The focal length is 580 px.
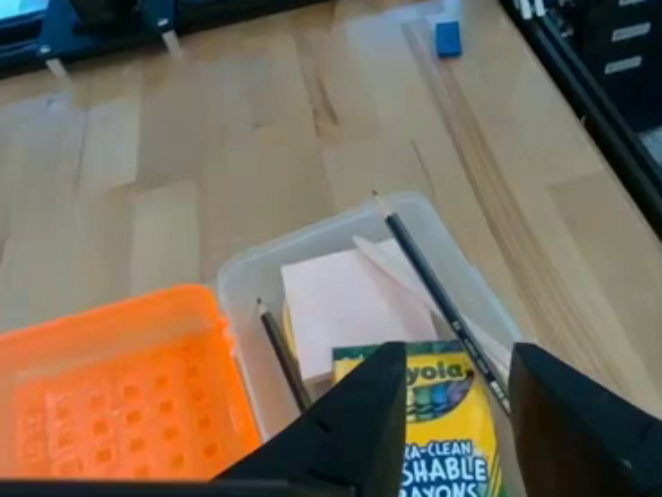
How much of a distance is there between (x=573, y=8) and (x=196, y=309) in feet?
1.709

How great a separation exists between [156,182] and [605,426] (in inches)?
16.95

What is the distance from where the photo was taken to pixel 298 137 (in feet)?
1.508

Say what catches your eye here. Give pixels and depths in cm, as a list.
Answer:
- green-and-yellow crayon box [438,467]: 24.4 cm

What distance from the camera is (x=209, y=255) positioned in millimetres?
401

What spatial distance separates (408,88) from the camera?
0.471m

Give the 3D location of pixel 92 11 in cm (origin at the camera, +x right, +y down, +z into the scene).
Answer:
(-21.0, -21.0, 55.6)

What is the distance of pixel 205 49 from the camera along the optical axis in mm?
562

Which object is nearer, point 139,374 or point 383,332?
point 383,332

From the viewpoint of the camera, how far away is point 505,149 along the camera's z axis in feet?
1.338

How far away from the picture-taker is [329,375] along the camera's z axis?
0.305m

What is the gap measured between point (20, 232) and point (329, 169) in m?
0.229

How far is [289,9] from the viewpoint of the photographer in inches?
22.76

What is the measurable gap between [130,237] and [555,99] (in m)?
0.328

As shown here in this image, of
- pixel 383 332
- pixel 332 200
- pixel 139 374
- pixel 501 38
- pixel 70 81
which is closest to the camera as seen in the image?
pixel 383 332

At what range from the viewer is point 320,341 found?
31.4 cm

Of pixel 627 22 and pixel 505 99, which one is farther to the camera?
pixel 627 22

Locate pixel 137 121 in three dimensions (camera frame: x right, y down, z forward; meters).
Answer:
(-0.158, -0.105, 0.511)
